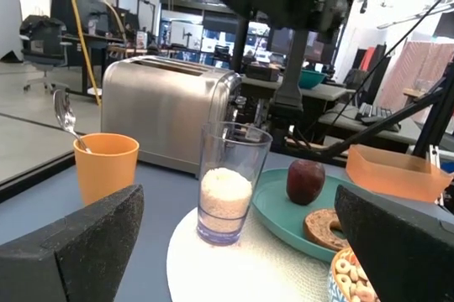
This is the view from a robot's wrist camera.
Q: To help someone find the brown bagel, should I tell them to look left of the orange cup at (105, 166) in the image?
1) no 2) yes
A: 1) no
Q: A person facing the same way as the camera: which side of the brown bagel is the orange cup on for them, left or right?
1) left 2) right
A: 1) left
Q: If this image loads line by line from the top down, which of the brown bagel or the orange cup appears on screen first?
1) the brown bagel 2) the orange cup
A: 2) the orange cup
